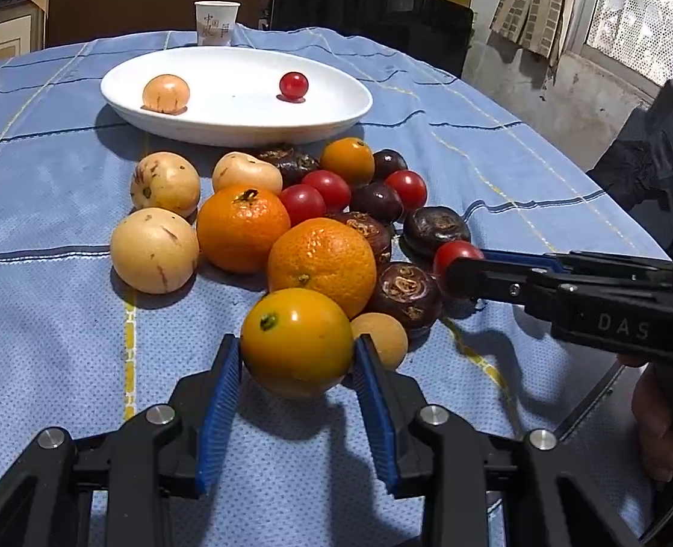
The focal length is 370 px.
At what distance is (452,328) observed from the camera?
0.185m

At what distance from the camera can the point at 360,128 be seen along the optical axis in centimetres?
34.9

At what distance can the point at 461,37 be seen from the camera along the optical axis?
1.479m

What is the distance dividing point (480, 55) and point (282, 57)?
5.374ft

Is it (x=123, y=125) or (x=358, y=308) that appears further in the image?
(x=123, y=125)

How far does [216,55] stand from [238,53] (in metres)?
0.028

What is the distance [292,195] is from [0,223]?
0.617ft

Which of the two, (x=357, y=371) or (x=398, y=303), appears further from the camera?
(x=398, y=303)

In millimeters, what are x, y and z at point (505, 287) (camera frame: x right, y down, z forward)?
(76, 7, 153)

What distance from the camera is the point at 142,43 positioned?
1.589ft

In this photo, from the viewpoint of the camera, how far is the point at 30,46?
29.69 inches

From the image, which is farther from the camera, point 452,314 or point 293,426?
point 452,314

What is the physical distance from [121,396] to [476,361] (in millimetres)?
159

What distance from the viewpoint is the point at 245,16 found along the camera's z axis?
3.705ft

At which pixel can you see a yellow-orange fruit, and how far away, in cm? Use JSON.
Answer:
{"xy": [295, 338], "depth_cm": 10.4}

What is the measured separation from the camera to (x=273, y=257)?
153 mm

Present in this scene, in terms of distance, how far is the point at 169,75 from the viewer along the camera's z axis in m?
0.264

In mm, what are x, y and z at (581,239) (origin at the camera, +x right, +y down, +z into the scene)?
(238, -29, 300)
